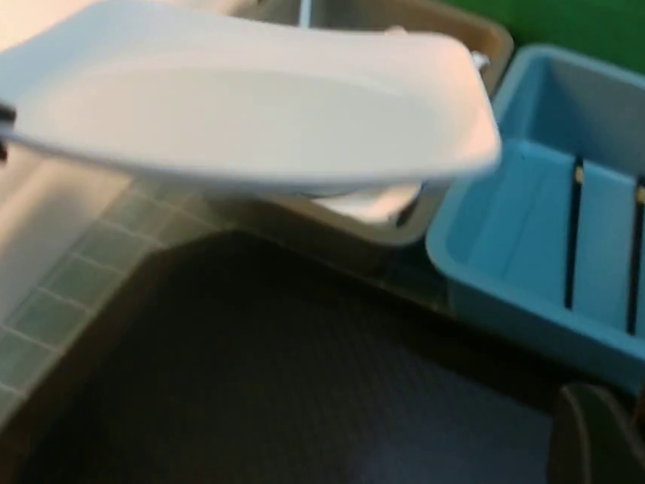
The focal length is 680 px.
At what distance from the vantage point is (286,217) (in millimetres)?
533

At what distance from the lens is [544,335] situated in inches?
19.33

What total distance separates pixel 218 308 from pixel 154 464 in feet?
0.42

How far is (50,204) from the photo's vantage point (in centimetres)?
51.5

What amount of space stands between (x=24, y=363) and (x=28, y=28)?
1.011ft

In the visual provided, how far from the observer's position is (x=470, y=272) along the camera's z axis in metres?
0.48

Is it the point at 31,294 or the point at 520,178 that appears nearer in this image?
the point at 31,294

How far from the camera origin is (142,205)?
612mm

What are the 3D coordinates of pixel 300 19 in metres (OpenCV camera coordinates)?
(-0.021, -0.217, 0.672)

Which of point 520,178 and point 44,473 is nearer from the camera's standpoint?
point 44,473

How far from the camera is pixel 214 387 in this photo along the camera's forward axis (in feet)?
1.65

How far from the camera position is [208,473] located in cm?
46.2

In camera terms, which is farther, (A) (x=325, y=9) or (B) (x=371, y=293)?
(A) (x=325, y=9)

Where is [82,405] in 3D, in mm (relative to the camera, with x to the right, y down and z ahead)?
(-162, 111, 475)

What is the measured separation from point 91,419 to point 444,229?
281mm

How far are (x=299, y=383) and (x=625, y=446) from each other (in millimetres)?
431

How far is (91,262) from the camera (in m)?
0.57

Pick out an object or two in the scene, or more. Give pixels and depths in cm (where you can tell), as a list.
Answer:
- tray (301, 395): 50.2 cm
- plate (241, 118)
